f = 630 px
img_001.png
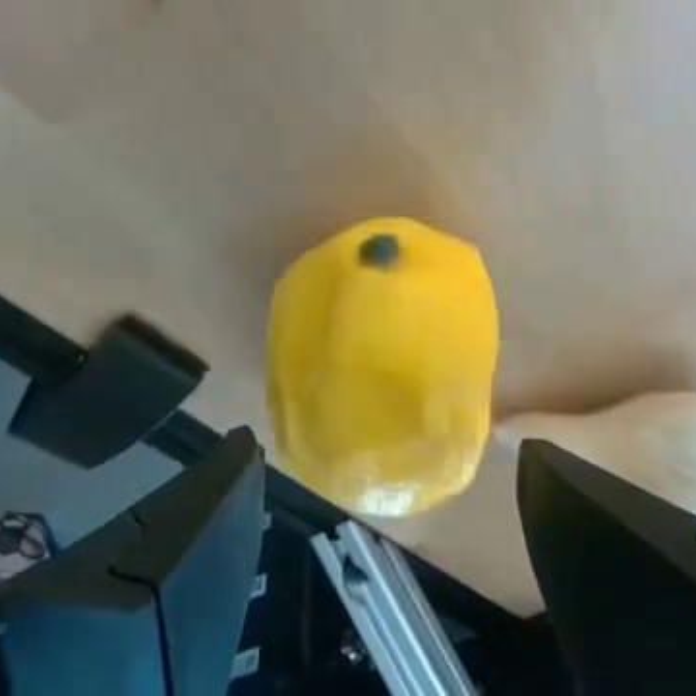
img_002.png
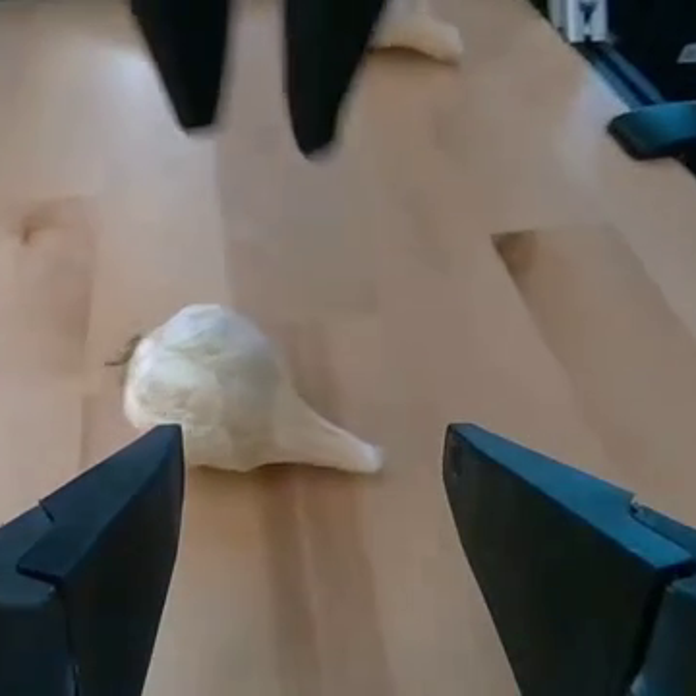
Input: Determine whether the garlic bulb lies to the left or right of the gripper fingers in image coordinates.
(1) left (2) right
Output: 1
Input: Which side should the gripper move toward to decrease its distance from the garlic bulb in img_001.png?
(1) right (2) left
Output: 1
